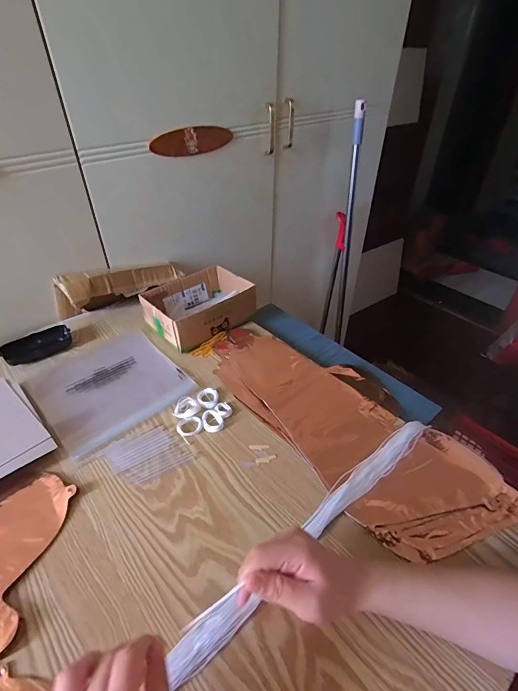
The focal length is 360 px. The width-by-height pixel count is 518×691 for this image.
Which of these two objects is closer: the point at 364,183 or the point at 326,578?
the point at 326,578

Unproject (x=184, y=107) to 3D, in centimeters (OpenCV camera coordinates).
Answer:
(-17.4, -56.0, 86.0)

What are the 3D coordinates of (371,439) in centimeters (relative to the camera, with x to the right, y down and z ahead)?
(15.7, 13.2, 51.3)

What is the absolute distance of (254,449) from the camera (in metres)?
0.499

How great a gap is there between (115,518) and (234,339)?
13.67 inches

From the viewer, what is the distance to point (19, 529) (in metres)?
0.405

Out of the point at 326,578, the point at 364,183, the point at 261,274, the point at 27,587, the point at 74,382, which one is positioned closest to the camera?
the point at 326,578

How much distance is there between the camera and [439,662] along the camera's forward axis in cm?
32.8

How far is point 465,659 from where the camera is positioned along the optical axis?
0.329 m

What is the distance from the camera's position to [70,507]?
429mm

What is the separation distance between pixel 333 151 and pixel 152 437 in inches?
36.19

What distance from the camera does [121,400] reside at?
562 millimetres

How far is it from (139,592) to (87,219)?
0.624 m

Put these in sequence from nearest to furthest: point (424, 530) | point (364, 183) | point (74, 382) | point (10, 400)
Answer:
point (424, 530) < point (10, 400) < point (74, 382) < point (364, 183)

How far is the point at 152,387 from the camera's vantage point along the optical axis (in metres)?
0.582

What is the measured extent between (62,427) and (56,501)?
0.386ft

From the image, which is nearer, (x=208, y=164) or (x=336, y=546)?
(x=336, y=546)

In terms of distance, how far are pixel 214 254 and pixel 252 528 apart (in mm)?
684

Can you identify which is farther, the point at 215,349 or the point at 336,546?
the point at 215,349

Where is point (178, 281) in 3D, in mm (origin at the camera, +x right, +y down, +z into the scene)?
(-159, -127, 721)

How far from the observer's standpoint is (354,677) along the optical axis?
0.319m

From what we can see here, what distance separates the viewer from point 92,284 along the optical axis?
2.281 feet

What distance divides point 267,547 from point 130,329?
1.722ft
